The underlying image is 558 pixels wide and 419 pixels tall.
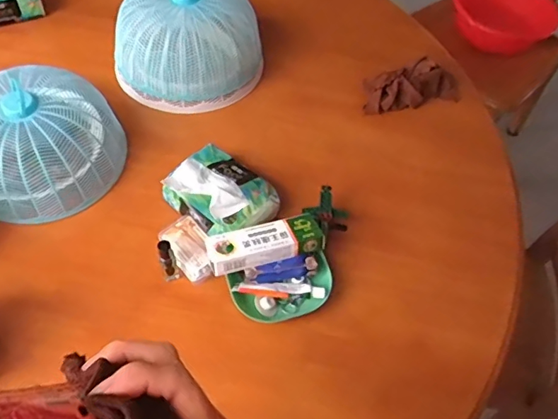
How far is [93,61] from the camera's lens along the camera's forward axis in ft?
2.739

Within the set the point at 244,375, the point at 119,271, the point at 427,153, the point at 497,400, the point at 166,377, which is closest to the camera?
the point at 166,377

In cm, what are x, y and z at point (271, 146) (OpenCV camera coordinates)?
(-1.3, -9.9, 78.6)

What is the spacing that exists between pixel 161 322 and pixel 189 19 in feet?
1.430

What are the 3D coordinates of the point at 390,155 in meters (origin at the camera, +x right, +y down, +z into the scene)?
(0.171, -0.083, 0.781)

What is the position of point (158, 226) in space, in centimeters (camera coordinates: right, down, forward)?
(-16.2, 2.2, 66.8)

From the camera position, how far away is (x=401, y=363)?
61.0 cm

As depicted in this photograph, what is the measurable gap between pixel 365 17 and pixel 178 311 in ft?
2.165

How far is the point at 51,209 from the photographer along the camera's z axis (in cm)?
64.9

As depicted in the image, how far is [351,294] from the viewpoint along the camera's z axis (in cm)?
64.2

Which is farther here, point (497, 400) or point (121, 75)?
point (497, 400)

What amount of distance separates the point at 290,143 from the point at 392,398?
39.8cm

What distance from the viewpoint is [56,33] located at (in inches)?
34.74

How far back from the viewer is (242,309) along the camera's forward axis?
23.91 inches

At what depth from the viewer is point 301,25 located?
96.6cm

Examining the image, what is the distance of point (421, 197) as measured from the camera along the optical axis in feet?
2.467

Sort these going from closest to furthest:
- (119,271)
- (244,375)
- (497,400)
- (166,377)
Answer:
(166,377) → (244,375) → (119,271) → (497,400)

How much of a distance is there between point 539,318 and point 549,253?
0.435ft

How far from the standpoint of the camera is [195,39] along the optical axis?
729 mm

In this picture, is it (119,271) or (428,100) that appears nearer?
(119,271)

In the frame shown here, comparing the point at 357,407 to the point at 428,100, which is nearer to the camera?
the point at 357,407

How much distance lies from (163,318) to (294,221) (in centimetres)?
20.2

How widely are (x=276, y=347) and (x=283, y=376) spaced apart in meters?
0.034
